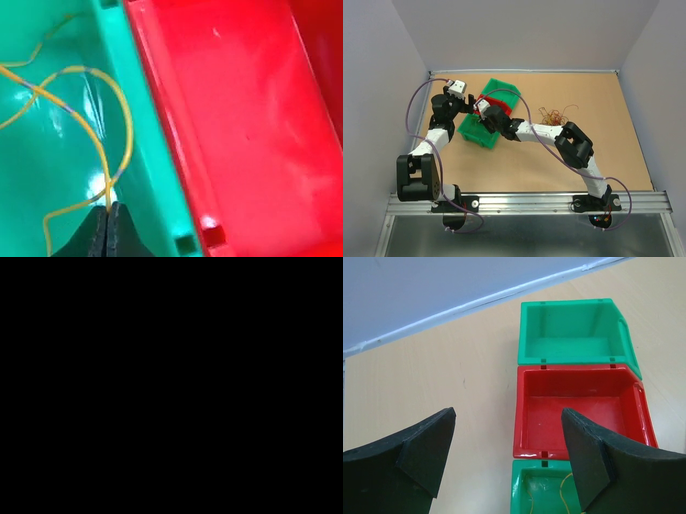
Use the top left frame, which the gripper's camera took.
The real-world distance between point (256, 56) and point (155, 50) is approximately 10.6 cm.
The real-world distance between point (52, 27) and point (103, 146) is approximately 6.3 cm.
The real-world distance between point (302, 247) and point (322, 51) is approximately 10.5 cm.
